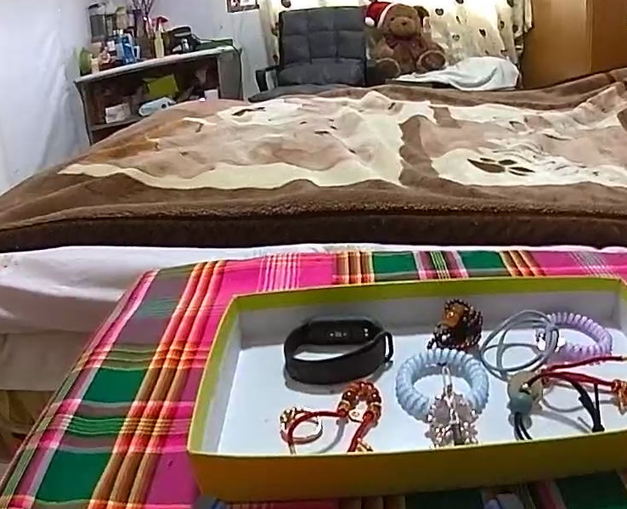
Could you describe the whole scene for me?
In the foreground, an open box with yellow-green edges holds a black wristband, coiled bands and beaded bracelets on a colourful plaid cloth. Behind it is a bed with a brown and cream blanket. At the back are a cluttered shelf unit, a dark padded chair and a stuffed toy in a Santa hat.

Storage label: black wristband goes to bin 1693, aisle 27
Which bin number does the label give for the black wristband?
Bin 1693

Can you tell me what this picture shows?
A shallow box of bracelets and bands sits on a bright plaid cloth in a bedroom, with a bed behind it.

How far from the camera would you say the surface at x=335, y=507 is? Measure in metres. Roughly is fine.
0.22 m

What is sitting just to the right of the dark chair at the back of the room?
A brown teddy bear

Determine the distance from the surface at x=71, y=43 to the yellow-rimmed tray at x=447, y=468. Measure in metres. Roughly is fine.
2.63 m

